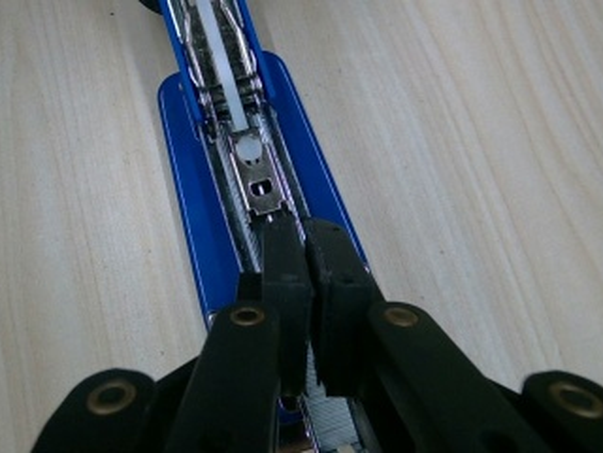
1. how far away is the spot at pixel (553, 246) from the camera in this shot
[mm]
156 millimeters, roughly.
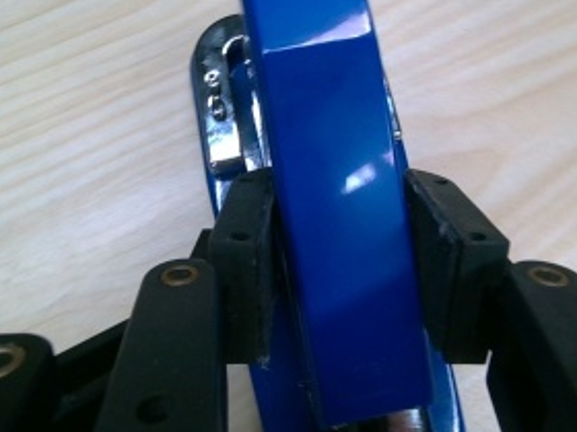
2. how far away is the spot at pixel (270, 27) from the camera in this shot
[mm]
83 millimeters, roughly.
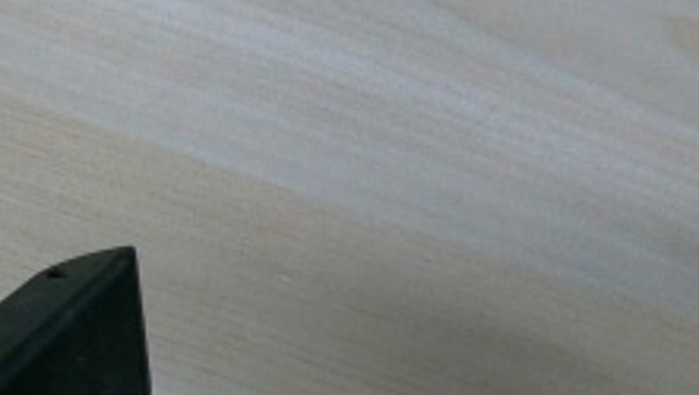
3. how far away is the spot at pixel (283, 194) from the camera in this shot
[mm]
153 millimeters, roughly.
